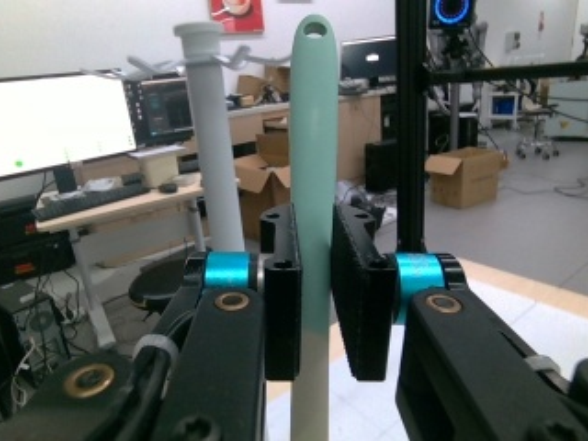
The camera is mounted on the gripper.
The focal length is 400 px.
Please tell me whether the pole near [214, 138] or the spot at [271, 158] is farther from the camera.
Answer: The spot at [271, 158] is deeper.
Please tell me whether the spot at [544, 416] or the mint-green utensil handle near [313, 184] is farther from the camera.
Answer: The mint-green utensil handle near [313, 184] is deeper.
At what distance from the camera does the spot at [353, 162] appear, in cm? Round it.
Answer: 351 centimetres or so.
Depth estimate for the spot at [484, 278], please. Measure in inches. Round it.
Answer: Roughly 31 inches.
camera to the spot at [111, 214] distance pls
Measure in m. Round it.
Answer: It's about 1.47 metres away.
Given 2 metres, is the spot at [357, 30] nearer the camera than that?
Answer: No
